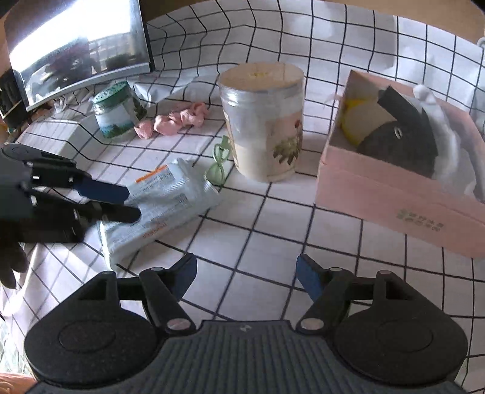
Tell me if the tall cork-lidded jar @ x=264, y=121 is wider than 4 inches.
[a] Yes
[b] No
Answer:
[b] No
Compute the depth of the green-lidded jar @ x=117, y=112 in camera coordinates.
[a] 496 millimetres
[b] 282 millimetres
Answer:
[b] 282 millimetres
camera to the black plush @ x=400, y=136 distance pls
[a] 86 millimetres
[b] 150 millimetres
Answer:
[b] 150 millimetres
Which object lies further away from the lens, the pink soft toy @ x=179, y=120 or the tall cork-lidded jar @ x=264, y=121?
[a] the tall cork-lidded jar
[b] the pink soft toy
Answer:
[b] the pink soft toy
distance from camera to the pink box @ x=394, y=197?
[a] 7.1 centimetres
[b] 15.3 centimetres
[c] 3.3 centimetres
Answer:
[b] 15.3 centimetres
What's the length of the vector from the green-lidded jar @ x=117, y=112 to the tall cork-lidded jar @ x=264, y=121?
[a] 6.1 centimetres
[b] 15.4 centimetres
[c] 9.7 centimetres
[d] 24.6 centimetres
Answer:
[d] 24.6 centimetres
